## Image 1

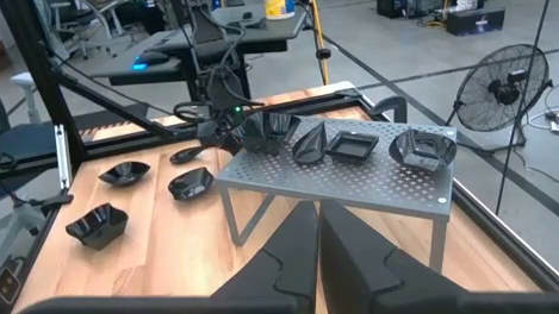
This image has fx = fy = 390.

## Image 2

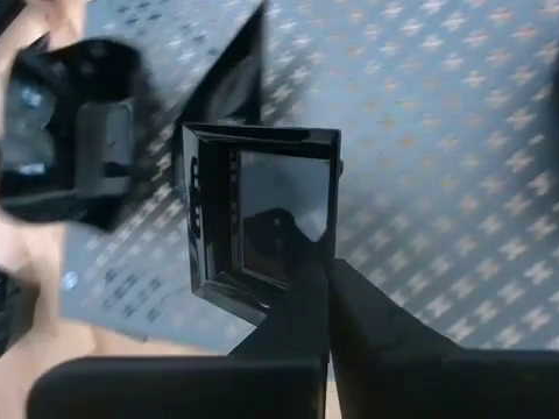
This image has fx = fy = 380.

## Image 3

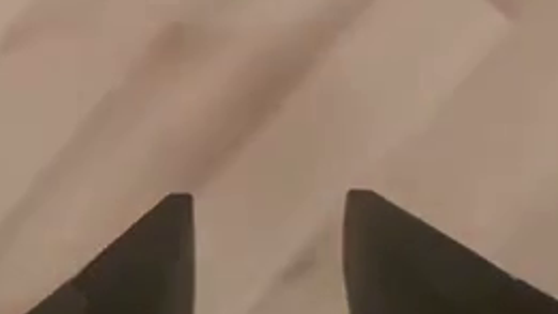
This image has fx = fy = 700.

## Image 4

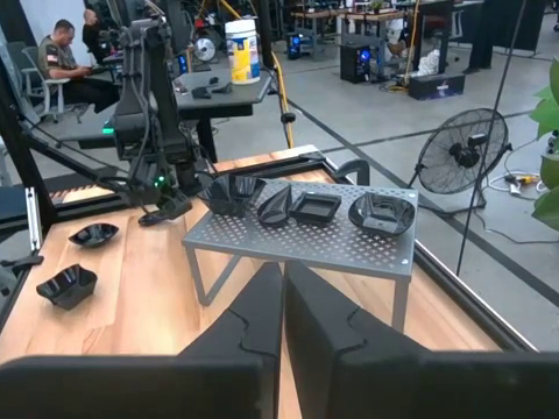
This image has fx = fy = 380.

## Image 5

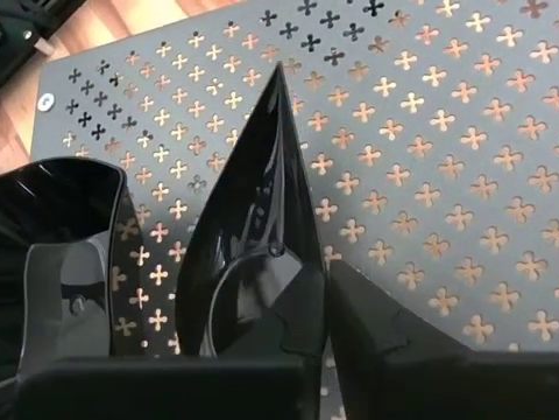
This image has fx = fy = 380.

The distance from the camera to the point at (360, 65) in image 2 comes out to 159 mm.
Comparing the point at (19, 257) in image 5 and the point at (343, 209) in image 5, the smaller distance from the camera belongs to the point at (343, 209) in image 5.
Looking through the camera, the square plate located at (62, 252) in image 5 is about 151 mm away.
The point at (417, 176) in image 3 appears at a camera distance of 260 mm.
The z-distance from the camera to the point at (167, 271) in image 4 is 707 mm.
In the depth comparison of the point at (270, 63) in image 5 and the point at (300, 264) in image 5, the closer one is the point at (300, 264) in image 5.
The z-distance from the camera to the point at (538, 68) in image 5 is 111 mm.
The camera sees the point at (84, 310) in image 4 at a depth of 628 mm.
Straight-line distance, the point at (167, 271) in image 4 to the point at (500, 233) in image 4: 1989 mm.
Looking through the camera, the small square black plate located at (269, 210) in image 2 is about 136 mm away.
